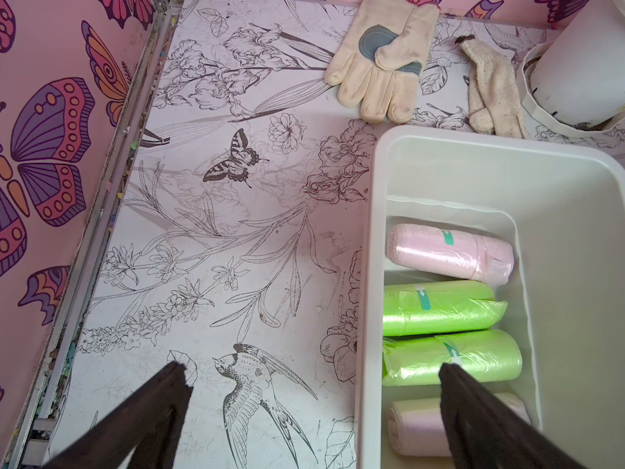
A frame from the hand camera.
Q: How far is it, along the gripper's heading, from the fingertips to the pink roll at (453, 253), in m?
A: 0.190 m
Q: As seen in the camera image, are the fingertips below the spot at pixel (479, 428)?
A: no
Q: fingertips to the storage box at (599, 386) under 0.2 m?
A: no
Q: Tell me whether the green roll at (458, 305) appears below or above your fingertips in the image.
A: above
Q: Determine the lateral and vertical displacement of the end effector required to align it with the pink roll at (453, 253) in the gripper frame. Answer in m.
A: right by 0.156 m, down by 0.067 m
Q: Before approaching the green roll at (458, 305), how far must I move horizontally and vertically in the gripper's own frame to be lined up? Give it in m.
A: right by 0.154 m, down by 0.106 m
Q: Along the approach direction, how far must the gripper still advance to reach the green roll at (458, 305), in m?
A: 0.154 m
